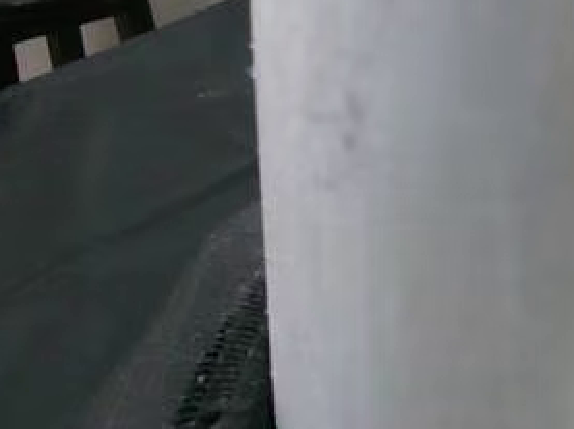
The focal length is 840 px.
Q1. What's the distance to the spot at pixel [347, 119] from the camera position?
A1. About 5.5 centimeters

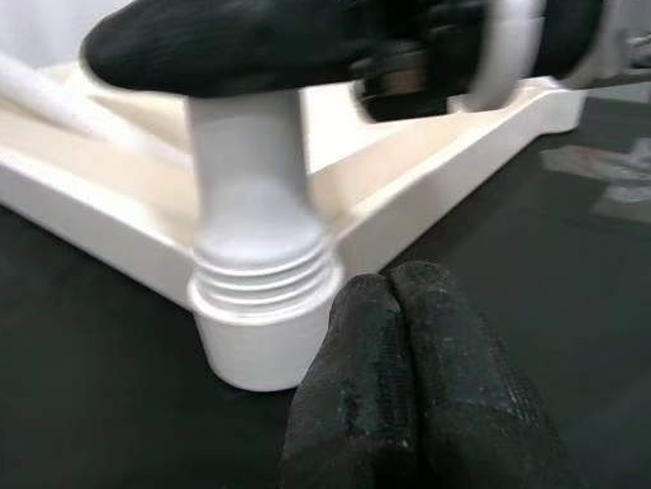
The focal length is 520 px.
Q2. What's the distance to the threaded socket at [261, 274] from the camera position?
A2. About 15.4 centimeters

